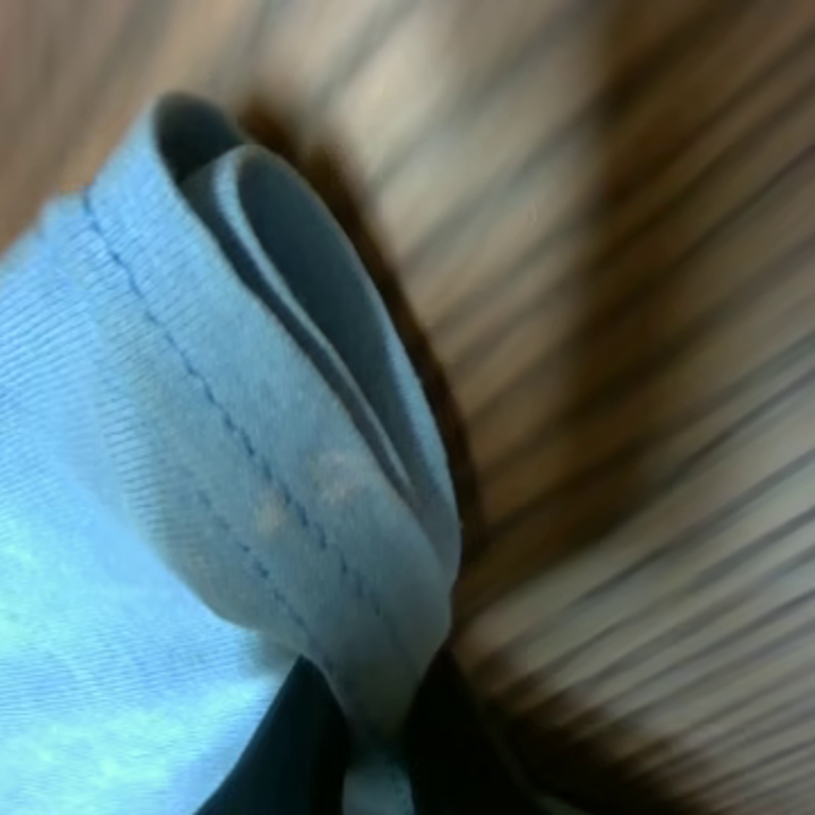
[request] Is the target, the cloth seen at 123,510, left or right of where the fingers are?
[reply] That's left.
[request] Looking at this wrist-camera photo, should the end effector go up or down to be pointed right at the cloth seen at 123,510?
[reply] Should be up.
